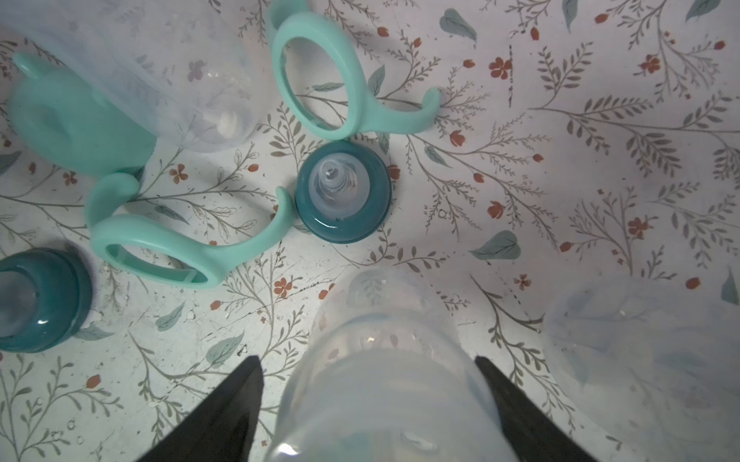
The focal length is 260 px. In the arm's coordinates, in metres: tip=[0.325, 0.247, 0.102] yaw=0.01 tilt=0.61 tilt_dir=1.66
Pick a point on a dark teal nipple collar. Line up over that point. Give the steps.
Dark teal nipple collar: at (344, 192)
Spot straight below the gripper: (375, 323)
Error right in the picture ≈ -0.019 m
Error up in the picture ≈ 0.079 m
Picture right, in the arm's axes = (cos(yaw), sin(yaw)) = (cos(0.01), sin(0.01)) = (1.000, 0.010)
Picture up, in the arm's axes = (-sin(yaw), cos(yaw)) = (-0.010, 1.000)
Move = error right · picture right + error up · picture up = -0.019 · (1.000, 0.010) + 0.079 · (-0.010, 1.000) = (-0.020, 0.079) m
New position = tip + move = (0.325, 0.247) + (-0.020, 0.079) = (0.305, 0.326) m
Length of the move = √((-0.020)² + 0.079²) = 0.081 m
Lined up before the move (within 0.02 m)? 0.081 ≥ 0.02, so no
